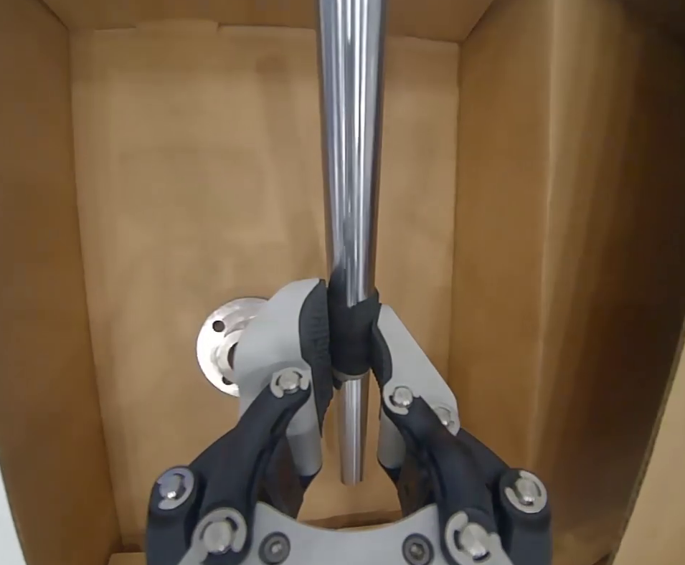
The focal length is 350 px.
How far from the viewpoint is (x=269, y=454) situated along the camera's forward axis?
7.6cm

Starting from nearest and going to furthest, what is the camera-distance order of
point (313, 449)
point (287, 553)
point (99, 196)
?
point (287, 553)
point (313, 449)
point (99, 196)

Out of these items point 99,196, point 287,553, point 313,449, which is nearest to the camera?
point 287,553

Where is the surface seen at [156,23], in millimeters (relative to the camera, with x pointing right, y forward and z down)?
(-87, 159, -121)

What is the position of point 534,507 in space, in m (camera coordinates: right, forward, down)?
(0.040, 0.066, 0.046)

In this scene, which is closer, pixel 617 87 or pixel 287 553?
pixel 287 553

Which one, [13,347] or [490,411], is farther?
[490,411]

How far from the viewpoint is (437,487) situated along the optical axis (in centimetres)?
6.9

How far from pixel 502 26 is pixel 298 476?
0.670 feet

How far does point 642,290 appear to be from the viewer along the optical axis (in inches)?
6.07

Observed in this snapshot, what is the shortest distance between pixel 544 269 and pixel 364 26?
118mm

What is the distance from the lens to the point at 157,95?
170mm

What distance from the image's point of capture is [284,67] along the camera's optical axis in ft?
0.577

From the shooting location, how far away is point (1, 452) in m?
0.110

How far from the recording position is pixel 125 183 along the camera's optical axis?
0.566ft

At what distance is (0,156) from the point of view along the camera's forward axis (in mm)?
117

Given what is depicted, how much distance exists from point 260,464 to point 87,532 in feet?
0.533

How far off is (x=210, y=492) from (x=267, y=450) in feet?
0.052

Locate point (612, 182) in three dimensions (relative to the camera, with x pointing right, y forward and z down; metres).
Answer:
(0.113, 0.146, -0.042)

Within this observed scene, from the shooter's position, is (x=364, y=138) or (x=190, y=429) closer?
(x=364, y=138)

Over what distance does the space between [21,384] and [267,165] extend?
146 mm

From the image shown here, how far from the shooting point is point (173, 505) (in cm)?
6.4

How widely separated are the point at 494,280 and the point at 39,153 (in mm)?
216
